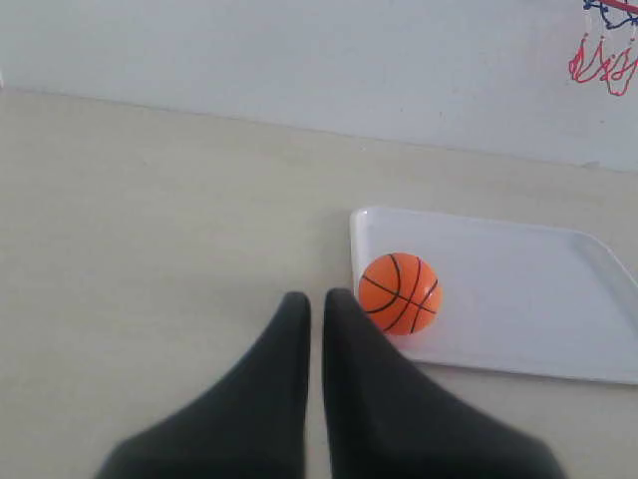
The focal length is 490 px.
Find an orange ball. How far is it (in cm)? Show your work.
Position in the image: (399, 292)
Opposite edges: (371, 263), (430, 322)
Apparent size = √((430 - 371)² + (322 - 263)²) = 83 px
Actual size ≈ 5.9 cm
Depth = focal length × actual size / apparent size = 490 × 5.9 / 83 = 34.8 cm
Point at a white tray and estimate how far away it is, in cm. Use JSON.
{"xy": [517, 290], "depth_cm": 44.0}
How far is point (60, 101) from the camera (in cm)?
67.9
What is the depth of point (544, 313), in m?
0.418
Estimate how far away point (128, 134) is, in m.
0.616
